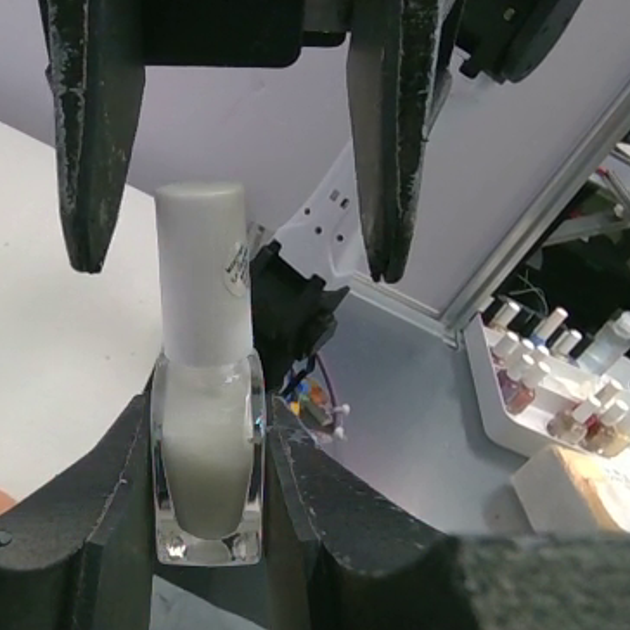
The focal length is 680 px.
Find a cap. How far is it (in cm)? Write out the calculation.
Pixel: (201, 215)
Edges: (199, 184), (210, 365)
Apparent span = sqrt((210 - 199)^2 + (365 - 184)^2) = 181 px
Real span ≈ 3.2 cm
Depth = focal length * real span / apparent span = 680 * 3.2 / 181 = 12.0 cm
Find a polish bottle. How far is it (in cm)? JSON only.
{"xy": [566, 426], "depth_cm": 78.2}
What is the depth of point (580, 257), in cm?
260.9
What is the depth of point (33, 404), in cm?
53.5
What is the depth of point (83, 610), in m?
0.059
